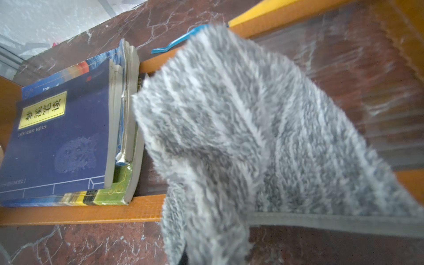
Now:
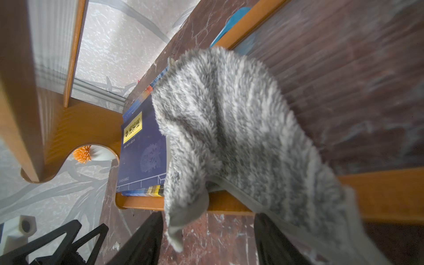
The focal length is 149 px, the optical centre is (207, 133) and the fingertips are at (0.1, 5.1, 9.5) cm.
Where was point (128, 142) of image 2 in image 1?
[31, 129]
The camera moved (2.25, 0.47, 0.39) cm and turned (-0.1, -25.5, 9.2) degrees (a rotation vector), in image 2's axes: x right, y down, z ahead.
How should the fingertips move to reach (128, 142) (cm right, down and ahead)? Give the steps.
In image 1: (31, 129)
Lens distortion: small
Without the rotation = (31, 129) rotated by (0.1, 25.5, -9.2) degrees = (141, 146)
Parallax in x = 141 − 128 = 13 px
Pixels from centre = 141 − 207 = -66 px
Depth = (focal length × move right − pixels from centre × move ahead) ÷ parallax = (149 × 2.25 − (-66) × 0.39) ÷ 13 = (335.25 − (-25.74)) ÷ 13 = 360.99 ÷ 13 = 27.8 cm
Right of the camera = (x − centre x) × depth ÷ focal length = (128 − 207) × 27.8 ÷ 149 = -14.7 cm
Down from the camera = (y − centre y) × depth ÷ focal length = (142 − 133) × 27.8 ÷ 149 = 1.7 cm
From the fingertips = (right, down, depth) − fingertips = (-14.7, 1.7, 27.8) − (0.1, 5.1, 9.5) = (-14.8, -3.4, 18.3) cm
Is that point where the fingertips would close? no
